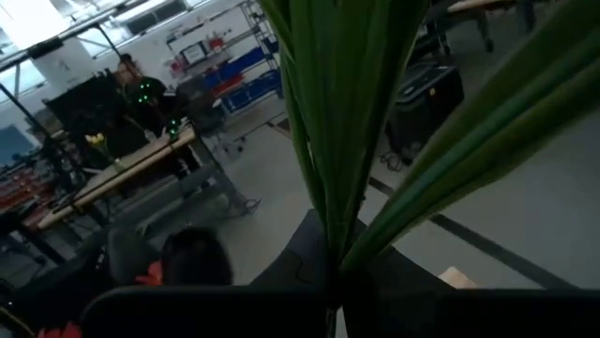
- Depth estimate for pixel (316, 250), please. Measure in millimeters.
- 73 millimeters.
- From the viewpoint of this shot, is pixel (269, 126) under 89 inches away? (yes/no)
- No.
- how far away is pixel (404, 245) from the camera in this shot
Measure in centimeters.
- 164.4 centimeters.
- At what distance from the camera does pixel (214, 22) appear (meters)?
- 4.399 meters.
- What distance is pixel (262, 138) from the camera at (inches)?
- 170.1 inches.
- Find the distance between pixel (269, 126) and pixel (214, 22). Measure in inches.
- 66.6 inches.
